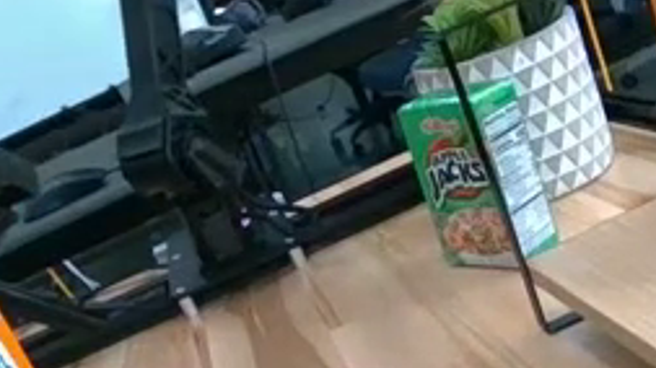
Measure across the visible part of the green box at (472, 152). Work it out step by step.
Physical size ≈ 12.4 cm
Opposite edges: (453, 91), (507, 264)
Size in the image = √((507 - 453)² + (264 - 91)²) = 181 px
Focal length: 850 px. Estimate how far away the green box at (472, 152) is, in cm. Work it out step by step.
Depth = focal length · physical size / size in the image = 850 · 12.4 / 181 = 58.2 cm
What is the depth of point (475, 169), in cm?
56.7
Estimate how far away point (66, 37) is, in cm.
281.3
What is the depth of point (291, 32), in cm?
124.1
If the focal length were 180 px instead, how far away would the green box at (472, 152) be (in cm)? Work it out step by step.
Depth = focal length · physical size / size in the image = 180 · 12.4 / 181 = 12.3 cm
